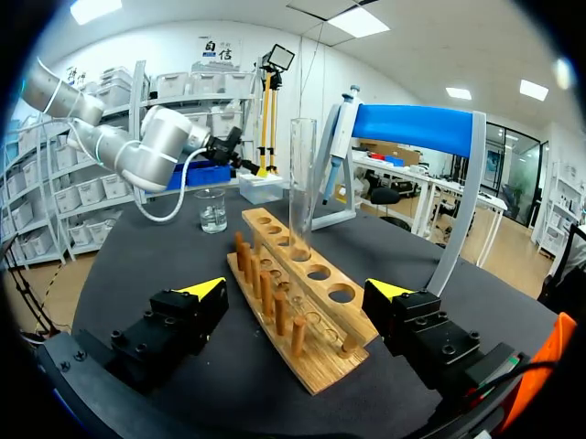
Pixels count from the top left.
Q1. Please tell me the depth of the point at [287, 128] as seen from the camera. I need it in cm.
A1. Approximately 245.4 cm.

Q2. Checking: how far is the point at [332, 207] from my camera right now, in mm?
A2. Approximately 550 mm.

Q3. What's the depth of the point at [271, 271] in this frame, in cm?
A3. Approximately 26.9 cm.

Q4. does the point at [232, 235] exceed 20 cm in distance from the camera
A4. Yes.

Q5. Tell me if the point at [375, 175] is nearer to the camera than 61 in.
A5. No.

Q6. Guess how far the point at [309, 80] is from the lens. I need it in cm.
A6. Approximately 234.4 cm.

